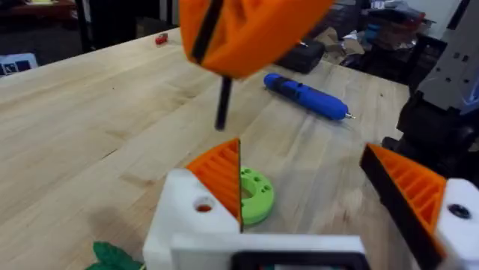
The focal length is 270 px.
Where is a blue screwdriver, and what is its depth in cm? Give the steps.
Location: (325, 104)
Edges: (263, 79), (353, 116)
Size in the image = √((353 − 263)² + (116 − 79)²) = 97 px
Actual size ≈ 22.6 cm
Depth = focal length × actual size / size in the image = 270 × 22.6 / 97 = 62.9 cm
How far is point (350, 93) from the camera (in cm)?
74.6
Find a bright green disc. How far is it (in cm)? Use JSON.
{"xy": [257, 205], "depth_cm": 34.6}
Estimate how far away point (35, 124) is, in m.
0.431
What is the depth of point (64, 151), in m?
0.394
